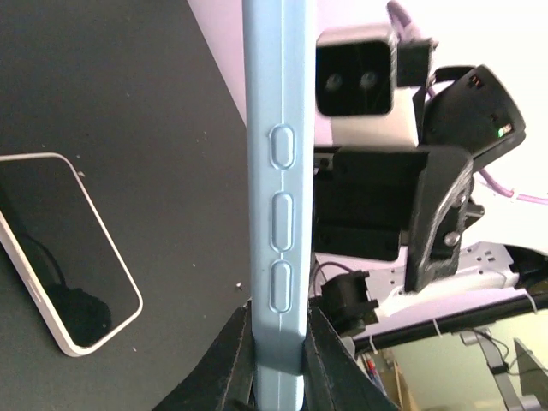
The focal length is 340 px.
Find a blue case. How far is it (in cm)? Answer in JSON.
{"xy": [278, 26], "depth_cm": 5.5}
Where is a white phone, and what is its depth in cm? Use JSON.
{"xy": [56, 240], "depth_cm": 24.6}
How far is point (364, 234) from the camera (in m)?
0.203
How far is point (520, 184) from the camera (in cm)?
70.2
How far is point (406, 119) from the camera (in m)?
0.185
